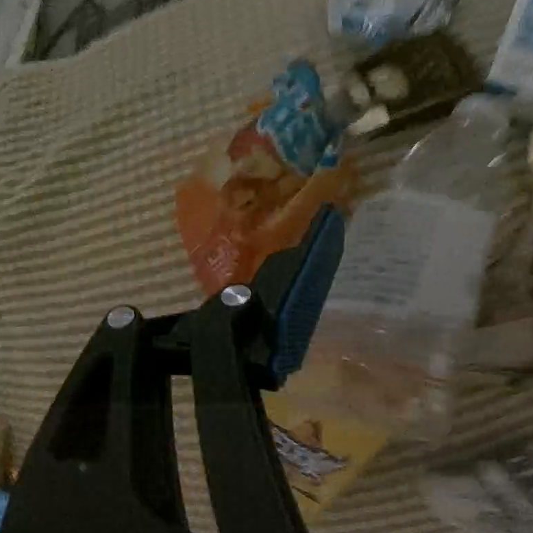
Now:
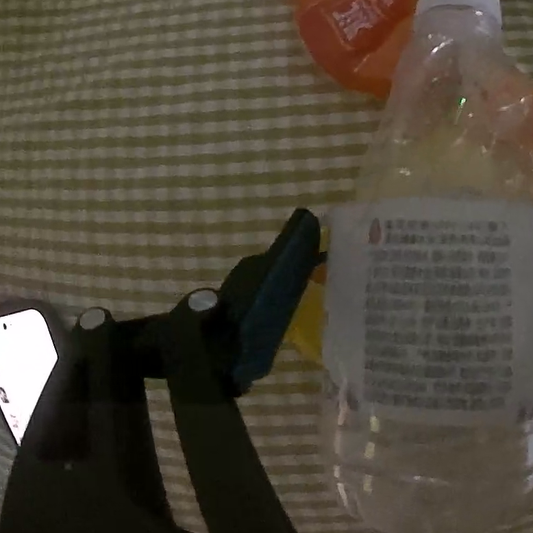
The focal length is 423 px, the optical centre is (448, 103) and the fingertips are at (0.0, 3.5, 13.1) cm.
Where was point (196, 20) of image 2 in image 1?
[128, 256]
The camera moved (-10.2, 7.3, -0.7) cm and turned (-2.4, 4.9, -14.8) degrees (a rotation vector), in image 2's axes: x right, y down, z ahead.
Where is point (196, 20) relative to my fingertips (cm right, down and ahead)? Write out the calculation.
Same point in image 1: (128, 256)
Lens distortion: too large to triangulate
Depth ≈ 18.4 cm
Right of the camera ≈ -12.8 cm
Down from the camera ≈ -4.2 cm
From the fingertips = (right, down, depth) - fingertips = (-12.8, -4.2, 18.4) - (0.0, 3.5, 13.1) = (-12.8, -7.7, 5.3) cm
If I closed now, would that point be between the fingertips? no
